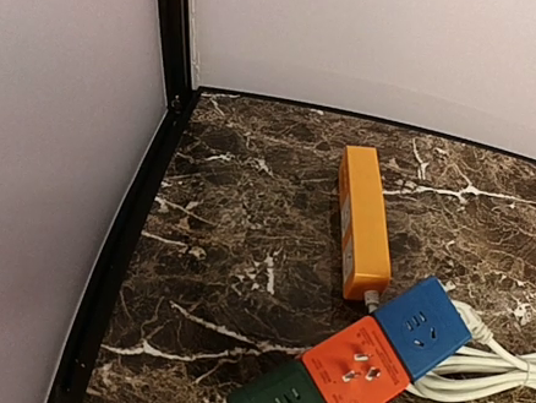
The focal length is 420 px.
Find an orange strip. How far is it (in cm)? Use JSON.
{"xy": [362, 219], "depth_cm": 36.9}
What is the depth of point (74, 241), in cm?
35.6
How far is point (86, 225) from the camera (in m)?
0.378
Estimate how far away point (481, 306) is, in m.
0.386
